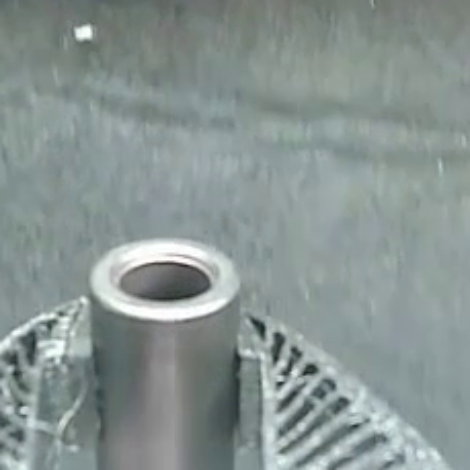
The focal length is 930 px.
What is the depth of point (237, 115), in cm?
19.4
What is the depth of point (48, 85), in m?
0.20
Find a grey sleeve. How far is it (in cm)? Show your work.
Position in the image: (163, 434)
Endpoints: (95, 393), (237, 386)
Size in pixels = √((237 - 95)² + (393 - 386)²) = 142 px
Actual size ≈ 1.8 cm
Distance = focal length × actual size / size in pixels = 930 × 1.8 / 142 = 11.8 cm
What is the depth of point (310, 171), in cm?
19.0
